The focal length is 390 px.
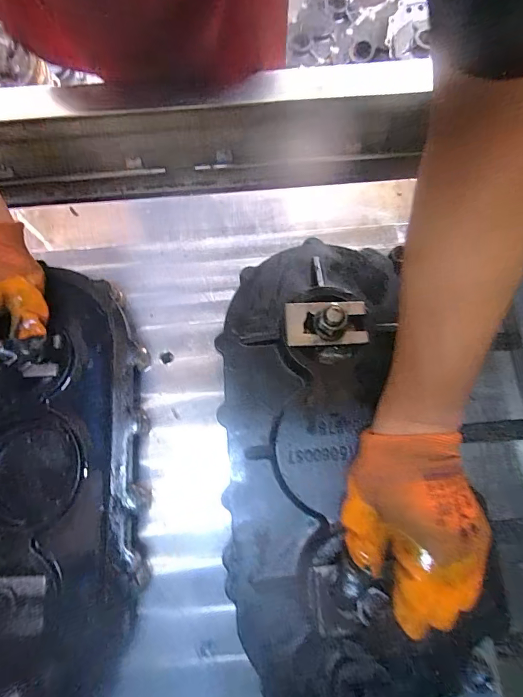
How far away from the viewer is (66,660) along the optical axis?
1.073ft

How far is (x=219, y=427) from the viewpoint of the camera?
0.410m

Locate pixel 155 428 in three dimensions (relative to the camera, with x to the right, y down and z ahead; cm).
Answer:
(-10.9, 8.2, 40.4)

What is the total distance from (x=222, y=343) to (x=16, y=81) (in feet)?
3.413

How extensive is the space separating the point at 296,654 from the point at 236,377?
0.734ft

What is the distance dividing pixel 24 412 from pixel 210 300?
0.712ft

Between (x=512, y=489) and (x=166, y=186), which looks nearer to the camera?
(x=512, y=489)

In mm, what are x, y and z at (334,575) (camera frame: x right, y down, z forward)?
(54, 168, 295)

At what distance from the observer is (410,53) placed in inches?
45.46

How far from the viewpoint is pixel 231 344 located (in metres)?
0.377

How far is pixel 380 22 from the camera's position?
1.298 meters

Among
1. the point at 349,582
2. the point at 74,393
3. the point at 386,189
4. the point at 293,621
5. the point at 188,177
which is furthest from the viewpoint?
the point at 188,177

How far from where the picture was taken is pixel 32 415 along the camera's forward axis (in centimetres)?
38.0

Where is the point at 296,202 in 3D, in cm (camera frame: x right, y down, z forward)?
(4.6, -19.5, 50.6)

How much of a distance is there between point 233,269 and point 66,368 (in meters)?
0.204

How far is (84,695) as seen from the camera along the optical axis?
326mm

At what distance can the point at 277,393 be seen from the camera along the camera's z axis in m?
0.360

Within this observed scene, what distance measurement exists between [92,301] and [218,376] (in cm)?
15.0

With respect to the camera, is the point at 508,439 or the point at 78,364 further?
the point at 508,439

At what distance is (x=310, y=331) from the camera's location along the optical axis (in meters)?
0.346

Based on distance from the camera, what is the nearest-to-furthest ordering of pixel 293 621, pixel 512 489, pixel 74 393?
pixel 293 621, pixel 74 393, pixel 512 489

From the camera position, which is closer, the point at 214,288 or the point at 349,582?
the point at 349,582

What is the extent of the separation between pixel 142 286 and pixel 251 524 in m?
0.277
